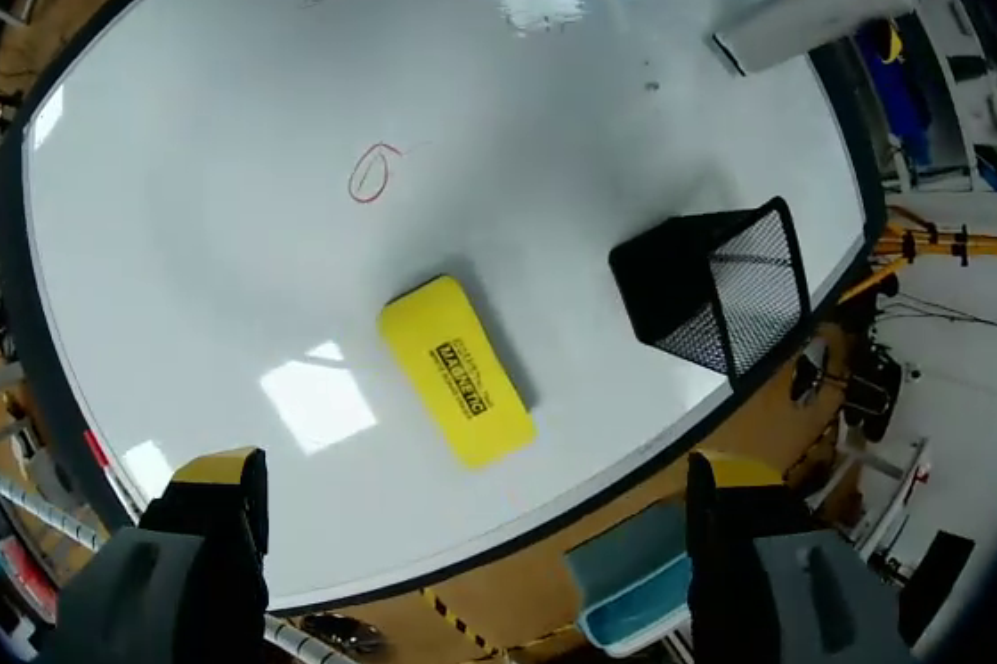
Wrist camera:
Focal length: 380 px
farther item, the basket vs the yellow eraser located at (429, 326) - The yellow eraser.
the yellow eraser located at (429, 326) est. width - 4.7cm.
